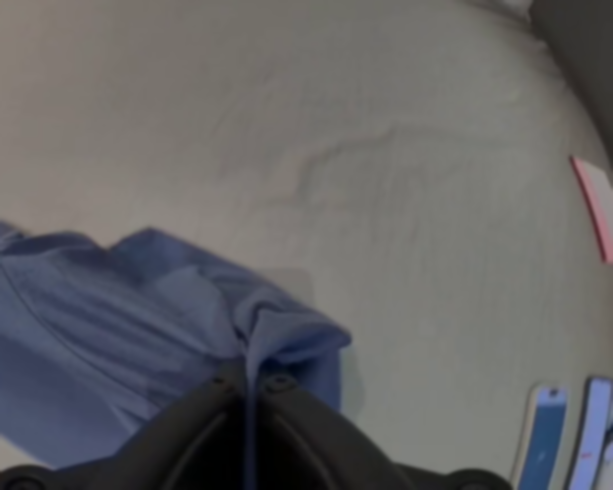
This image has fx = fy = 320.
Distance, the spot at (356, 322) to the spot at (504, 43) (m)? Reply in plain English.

The distance from the spot at (356, 322) to the spot at (504, 43) is 0.799 m.

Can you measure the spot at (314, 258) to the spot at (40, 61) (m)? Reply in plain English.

The direct distance between the spot at (314, 258) and the spot at (40, 61) works out to 0.483 m.

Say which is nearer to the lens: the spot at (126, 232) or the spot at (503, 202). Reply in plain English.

Comparing the spot at (126, 232) and the spot at (503, 202), the smaller distance from the camera belongs to the spot at (126, 232).

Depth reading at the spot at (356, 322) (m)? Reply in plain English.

Measured from the camera, the spot at (356, 322) is 0.269 m away.

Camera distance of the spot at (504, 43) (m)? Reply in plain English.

The spot at (504, 43) lies at roughly 0.607 m from the camera.

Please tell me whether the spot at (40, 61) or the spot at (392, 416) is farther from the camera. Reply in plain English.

Between the spot at (40, 61) and the spot at (392, 416), the more distant from the lens is the spot at (40, 61).

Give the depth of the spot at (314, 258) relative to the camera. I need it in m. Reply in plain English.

The spot at (314, 258) has a depth from the camera of 0.283 m.

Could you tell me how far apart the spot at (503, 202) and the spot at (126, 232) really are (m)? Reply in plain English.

A straight line from the spot at (503, 202) to the spot at (126, 232) would be 0.430 m long.

